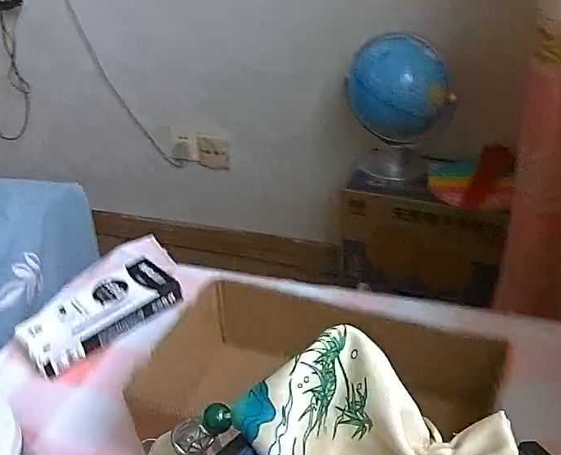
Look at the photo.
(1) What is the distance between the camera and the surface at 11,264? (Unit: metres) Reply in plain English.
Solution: The surface at 11,264 is at a depth of 0.912 m.
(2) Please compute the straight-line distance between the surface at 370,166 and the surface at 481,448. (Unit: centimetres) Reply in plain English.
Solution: Going straight from the surface at 370,166 to the surface at 481,448 covers 113.0 cm.
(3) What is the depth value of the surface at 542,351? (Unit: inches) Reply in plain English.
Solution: In camera coordinates, the surface at 542,351 has a depth of 18.8 in.
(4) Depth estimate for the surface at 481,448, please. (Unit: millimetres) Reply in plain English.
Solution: Along the camera's viewing axis, the surface at 481,448 is 124 mm out.
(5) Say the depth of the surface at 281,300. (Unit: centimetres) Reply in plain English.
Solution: The distance from the camera to the surface at 281,300 is 45.4 cm.
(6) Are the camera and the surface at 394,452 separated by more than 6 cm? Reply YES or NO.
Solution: YES
